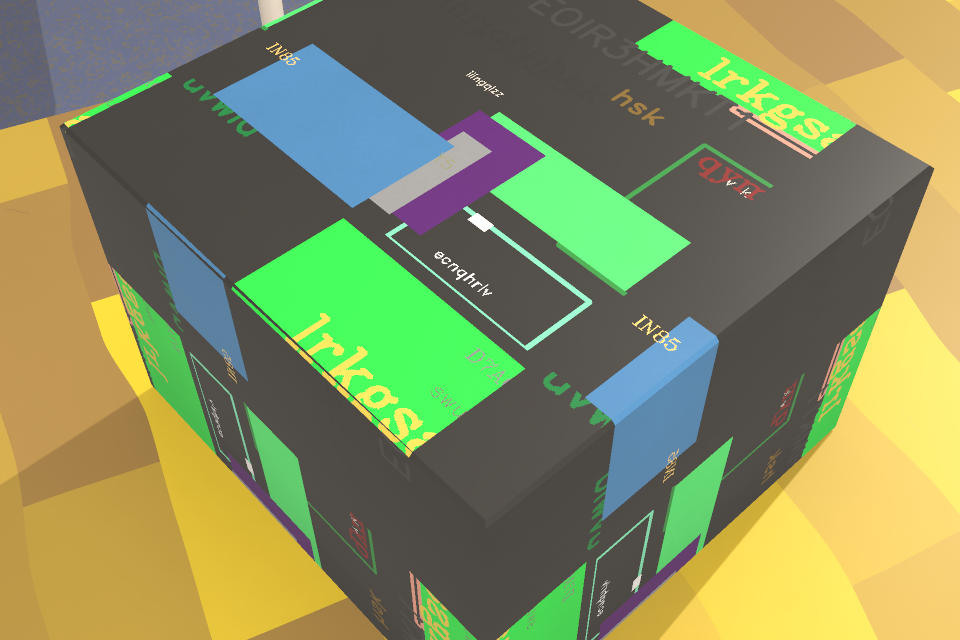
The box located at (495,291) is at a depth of 200 millimeters.
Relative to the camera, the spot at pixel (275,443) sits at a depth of 233 millimeters.
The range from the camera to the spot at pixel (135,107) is 234 millimeters.
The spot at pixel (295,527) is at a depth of 258 millimeters.
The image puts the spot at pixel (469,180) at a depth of 219 millimeters.
